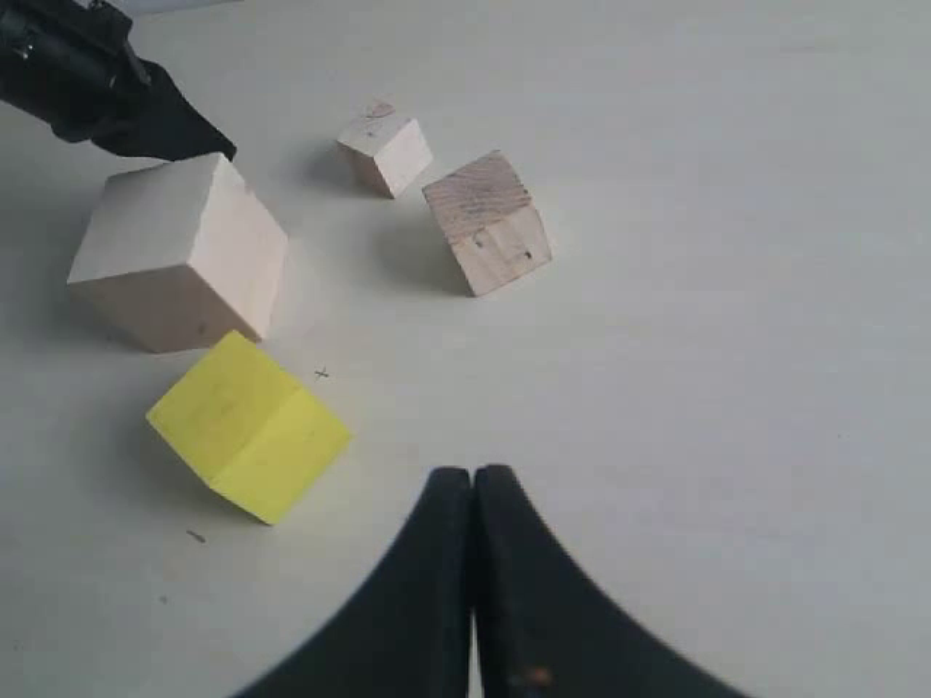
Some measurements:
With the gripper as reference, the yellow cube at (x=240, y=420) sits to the left.
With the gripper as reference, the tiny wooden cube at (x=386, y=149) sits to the left.
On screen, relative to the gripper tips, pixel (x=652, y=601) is lower.
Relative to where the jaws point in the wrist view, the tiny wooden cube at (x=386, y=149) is 1.9 centimeters up.
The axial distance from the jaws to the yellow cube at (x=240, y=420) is 19.2 centimeters.
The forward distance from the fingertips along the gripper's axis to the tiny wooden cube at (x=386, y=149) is 35.6 centimeters.
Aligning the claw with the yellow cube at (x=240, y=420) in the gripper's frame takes 10.0 centimeters left and 8.3 centimeters down.
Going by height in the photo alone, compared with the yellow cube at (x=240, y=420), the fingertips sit lower.
